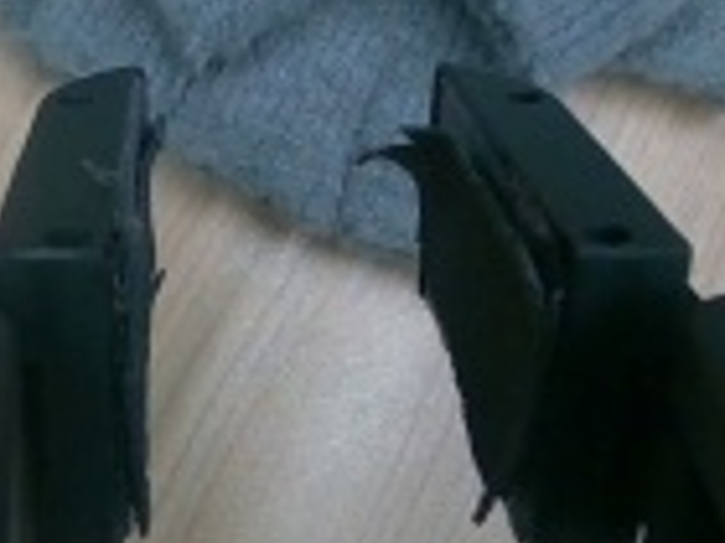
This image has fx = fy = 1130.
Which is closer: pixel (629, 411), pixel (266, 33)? Pixel (629, 411).
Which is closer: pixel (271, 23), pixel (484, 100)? Pixel (484, 100).
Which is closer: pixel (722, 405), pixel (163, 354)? Pixel (722, 405).
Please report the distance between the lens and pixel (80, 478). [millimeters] 83 millimetres.
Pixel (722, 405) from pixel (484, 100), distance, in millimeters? 39 millimetres.
